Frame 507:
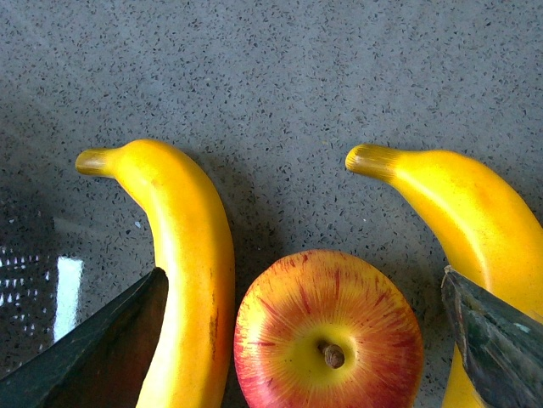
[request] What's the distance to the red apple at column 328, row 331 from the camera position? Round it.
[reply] About 12 cm
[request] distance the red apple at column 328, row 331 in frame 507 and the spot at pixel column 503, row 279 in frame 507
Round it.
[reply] About 9 cm
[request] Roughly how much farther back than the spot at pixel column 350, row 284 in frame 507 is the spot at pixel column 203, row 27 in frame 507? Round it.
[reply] About 12 cm
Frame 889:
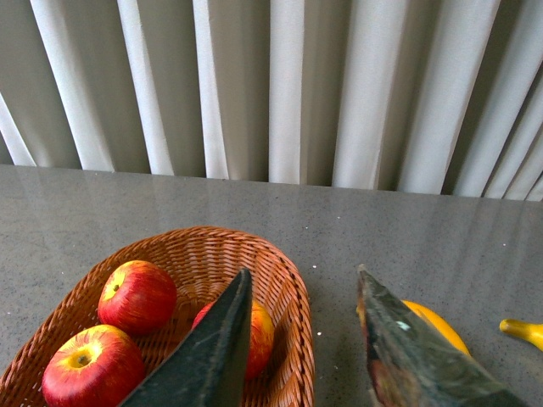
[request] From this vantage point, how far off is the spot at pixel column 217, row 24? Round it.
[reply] About 52 cm
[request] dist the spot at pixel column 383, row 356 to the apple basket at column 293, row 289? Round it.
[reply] About 26 cm
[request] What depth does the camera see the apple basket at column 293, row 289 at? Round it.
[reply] About 34 cm
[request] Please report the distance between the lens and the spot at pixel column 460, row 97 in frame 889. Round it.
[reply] About 56 cm
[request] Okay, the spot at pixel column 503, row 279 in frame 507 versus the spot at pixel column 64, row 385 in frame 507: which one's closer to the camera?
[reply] The spot at pixel column 64, row 385 in frame 507
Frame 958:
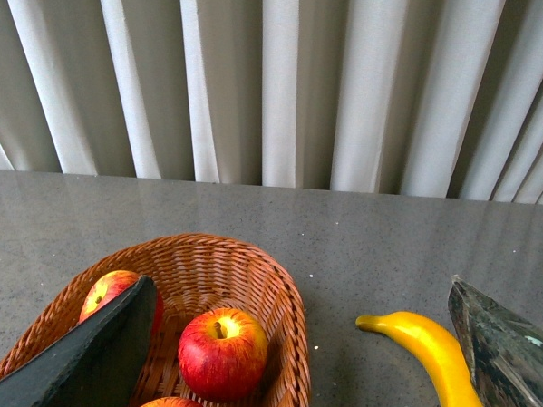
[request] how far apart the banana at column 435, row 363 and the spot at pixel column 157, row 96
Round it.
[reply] About 57 cm
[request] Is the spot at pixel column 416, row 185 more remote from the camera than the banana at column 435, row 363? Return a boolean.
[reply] True
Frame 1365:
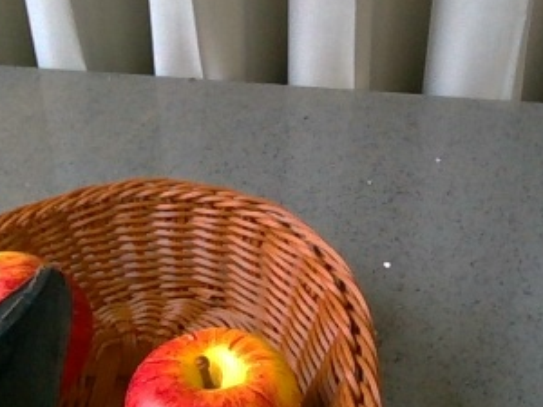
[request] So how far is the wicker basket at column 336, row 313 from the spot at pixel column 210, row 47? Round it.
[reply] About 39 cm
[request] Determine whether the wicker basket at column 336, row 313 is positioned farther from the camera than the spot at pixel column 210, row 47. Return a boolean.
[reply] False
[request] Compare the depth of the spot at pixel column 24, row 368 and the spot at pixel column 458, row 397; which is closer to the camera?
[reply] The spot at pixel column 24, row 368
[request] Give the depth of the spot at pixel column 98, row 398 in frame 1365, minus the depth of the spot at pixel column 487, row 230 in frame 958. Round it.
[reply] -21 cm
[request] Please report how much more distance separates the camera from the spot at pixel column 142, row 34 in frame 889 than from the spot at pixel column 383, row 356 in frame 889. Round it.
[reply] About 46 cm
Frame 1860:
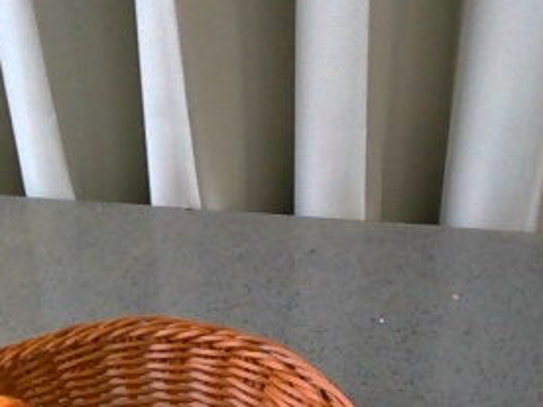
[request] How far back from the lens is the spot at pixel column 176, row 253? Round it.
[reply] About 65 cm
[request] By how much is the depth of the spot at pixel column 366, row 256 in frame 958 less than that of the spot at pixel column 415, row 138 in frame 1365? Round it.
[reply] 10 cm
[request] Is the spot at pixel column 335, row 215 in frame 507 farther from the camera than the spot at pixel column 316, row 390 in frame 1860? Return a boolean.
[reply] False
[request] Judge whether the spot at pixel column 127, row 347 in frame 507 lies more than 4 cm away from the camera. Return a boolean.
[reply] True
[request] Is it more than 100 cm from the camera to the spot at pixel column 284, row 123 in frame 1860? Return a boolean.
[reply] False
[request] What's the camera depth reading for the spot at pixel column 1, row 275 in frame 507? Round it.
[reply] About 20 cm
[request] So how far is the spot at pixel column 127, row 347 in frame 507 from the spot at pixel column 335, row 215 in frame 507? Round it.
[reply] About 14 cm
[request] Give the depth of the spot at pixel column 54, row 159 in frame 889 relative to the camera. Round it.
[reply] About 74 cm
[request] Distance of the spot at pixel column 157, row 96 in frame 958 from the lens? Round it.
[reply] About 63 cm
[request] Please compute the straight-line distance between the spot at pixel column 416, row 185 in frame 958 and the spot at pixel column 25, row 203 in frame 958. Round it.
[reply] About 72 cm
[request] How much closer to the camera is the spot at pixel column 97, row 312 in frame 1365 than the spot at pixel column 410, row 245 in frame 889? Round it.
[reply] 9 cm
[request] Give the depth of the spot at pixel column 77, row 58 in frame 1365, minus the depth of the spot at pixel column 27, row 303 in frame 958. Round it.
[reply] 28 cm
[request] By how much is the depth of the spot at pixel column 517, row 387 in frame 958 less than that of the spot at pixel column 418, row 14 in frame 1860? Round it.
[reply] 55 cm
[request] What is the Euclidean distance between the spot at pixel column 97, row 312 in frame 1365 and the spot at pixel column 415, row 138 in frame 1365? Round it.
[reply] About 31 cm
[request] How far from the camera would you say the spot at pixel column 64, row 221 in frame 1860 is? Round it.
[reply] About 70 cm
